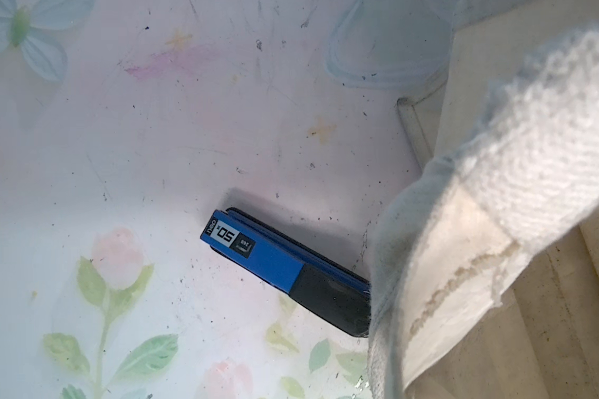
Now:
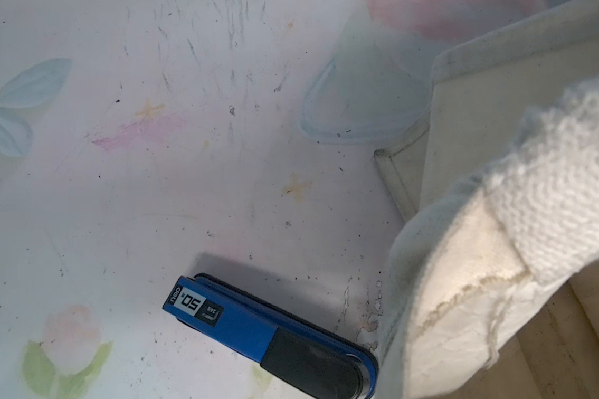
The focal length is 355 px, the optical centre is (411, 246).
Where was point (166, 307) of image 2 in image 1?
[203, 237]
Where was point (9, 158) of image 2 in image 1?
[47, 82]
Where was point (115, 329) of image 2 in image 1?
[156, 252]
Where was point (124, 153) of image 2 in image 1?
[156, 84]
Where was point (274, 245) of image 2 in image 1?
[299, 186]
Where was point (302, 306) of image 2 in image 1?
[324, 245]
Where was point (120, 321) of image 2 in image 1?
[160, 246]
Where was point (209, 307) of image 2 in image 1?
[242, 240]
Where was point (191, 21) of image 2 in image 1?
out of view
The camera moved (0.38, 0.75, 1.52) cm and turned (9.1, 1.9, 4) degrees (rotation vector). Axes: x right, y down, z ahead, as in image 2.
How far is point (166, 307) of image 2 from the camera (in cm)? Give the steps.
Match in image 1: (203, 237)
Lens distortion: small
With the camera's turn undone = (203, 237) rotated by (-9.1, -1.9, -4) degrees = (186, 310)
Parallax in x = 186 − 166 = 20 px
Pixels from centre = 186 − 411 = -225 px
Depth = (focal length × move right − pixels from centre × move ahead) ÷ parallax = (355 × 0.38 − (-225) × 1.52) ÷ 20 = (134.9 − (-342)) ÷ 20 = 476.9 ÷ 20 = 23.8 cm
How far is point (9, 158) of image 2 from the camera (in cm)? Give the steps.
Match in image 1: (47, 82)
Lens distortion: small, but non-square pixels can throw off triangulation
Estimated depth ≈ 28.1 cm
